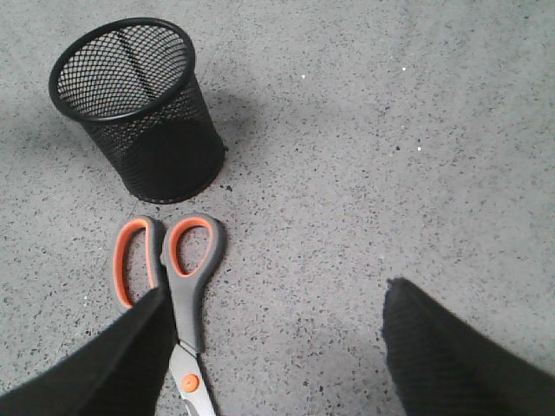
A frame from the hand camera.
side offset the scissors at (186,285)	Left 5.9 cm.
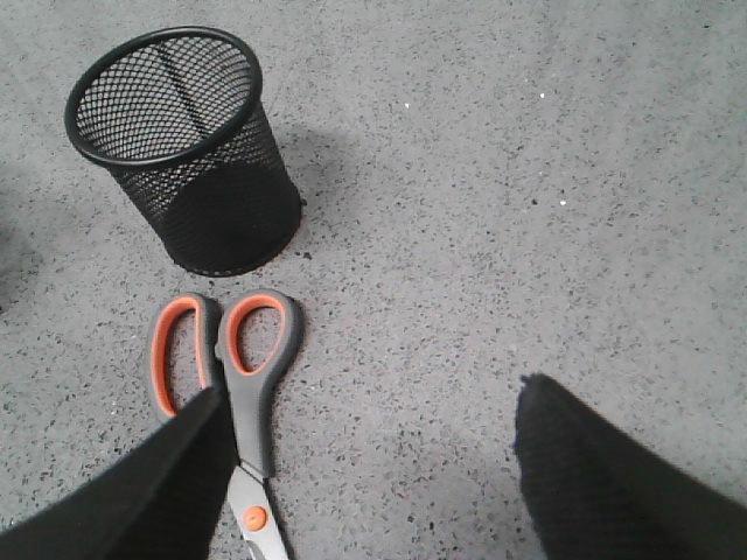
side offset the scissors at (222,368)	Left 7.5 cm.
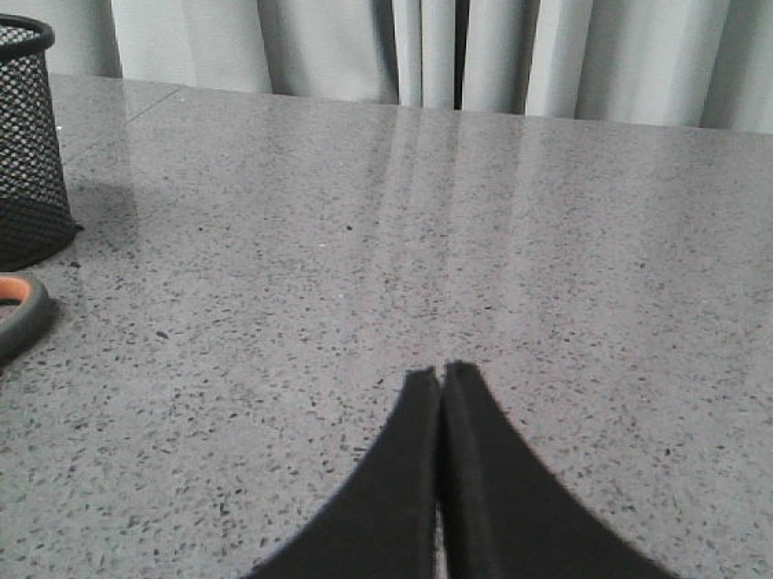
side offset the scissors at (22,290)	Left 16.5 cm.
